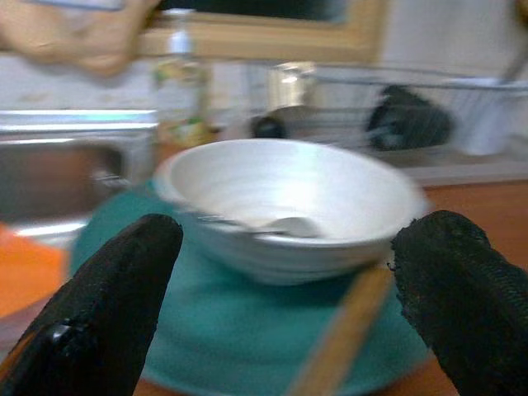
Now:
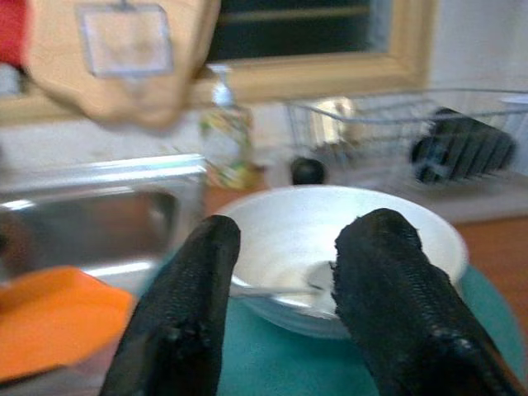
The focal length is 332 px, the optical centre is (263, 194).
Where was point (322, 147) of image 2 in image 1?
[282, 110]
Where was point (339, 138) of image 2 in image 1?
[299, 103]
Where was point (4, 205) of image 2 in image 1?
out of view
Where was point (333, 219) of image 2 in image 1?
[298, 173]
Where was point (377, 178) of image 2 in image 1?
[334, 144]
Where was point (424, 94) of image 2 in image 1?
[377, 70]
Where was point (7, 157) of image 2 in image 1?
out of view
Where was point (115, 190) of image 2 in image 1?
[49, 140]
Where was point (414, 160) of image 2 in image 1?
[369, 128]
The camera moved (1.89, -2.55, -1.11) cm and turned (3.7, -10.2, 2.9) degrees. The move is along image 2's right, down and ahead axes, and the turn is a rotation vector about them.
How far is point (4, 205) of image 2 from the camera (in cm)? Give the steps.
Match in image 1: out of view, so can't triangulate
Depth ≈ 52.5 cm
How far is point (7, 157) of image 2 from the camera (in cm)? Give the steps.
Match in image 1: out of view, so can't triangulate
Depth ≈ 59.2 cm
